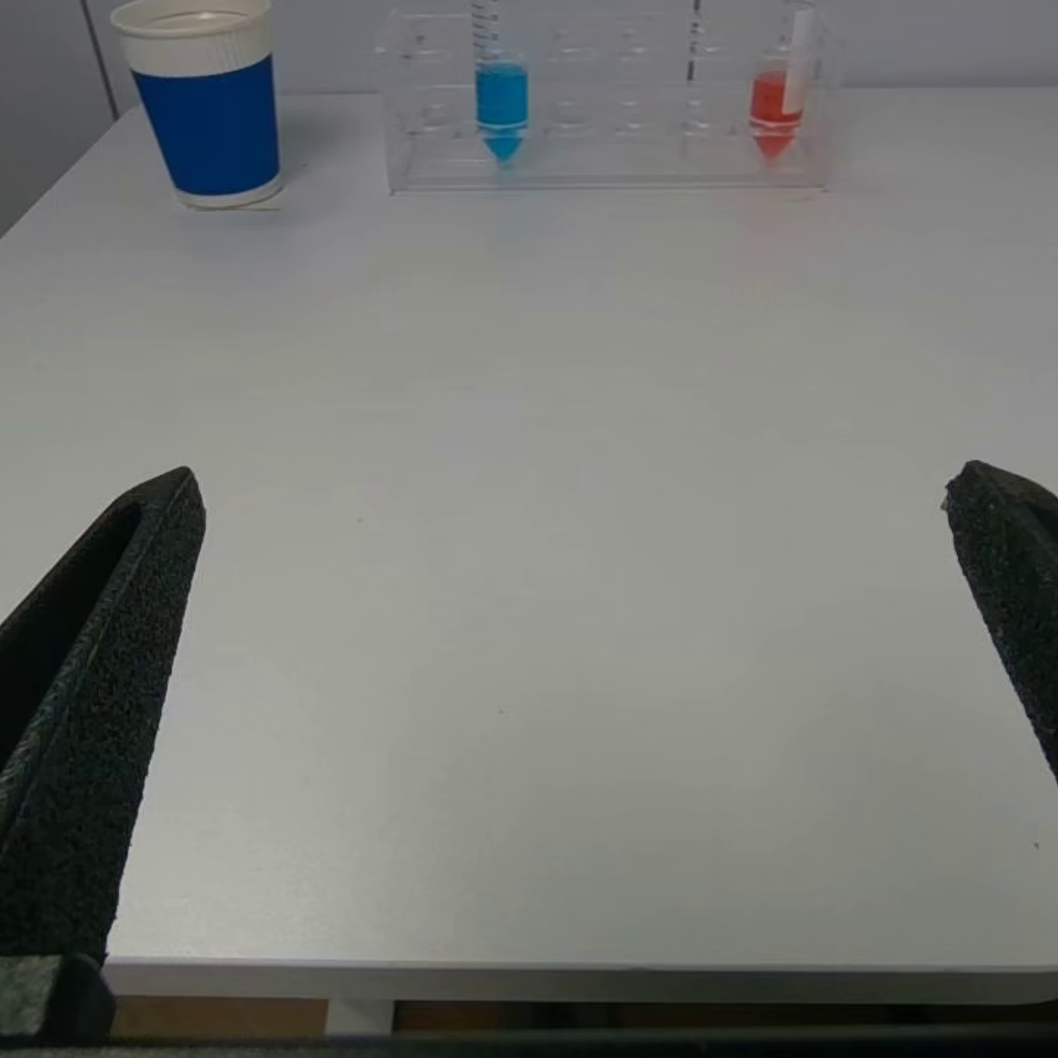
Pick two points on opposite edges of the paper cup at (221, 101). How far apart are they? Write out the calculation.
Real size ≈ 6.4 cm
Endpoints: (145, 106), (274, 99)
Size in pixels = √((274 - 145)² + (106 - 99)²) = 129 px
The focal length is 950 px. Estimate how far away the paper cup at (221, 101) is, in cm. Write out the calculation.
Distance = focal length × real size / size in pixels = 950 × 6.4 / 129 = 47.1 cm
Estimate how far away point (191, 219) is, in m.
0.50
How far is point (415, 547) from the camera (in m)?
0.30
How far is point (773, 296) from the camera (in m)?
0.42
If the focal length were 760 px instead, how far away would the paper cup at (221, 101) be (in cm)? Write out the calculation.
Distance = focal length × real size / size in pixels = 760 × 6.4 / 129 = 37.7 cm
